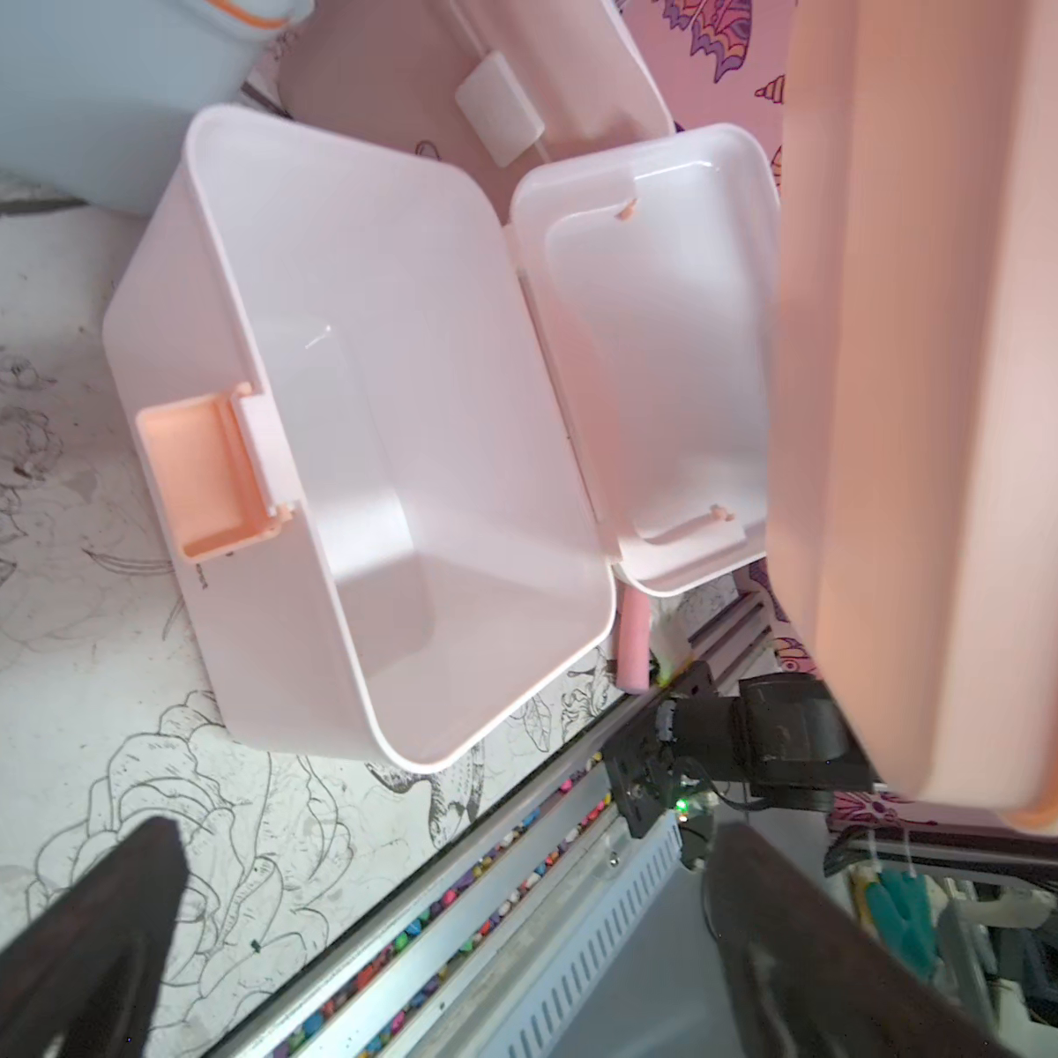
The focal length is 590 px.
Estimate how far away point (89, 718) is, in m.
0.237
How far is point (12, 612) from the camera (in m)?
0.228
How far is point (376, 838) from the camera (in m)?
0.312
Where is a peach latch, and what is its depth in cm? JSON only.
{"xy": [216, 446], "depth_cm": 18.2}
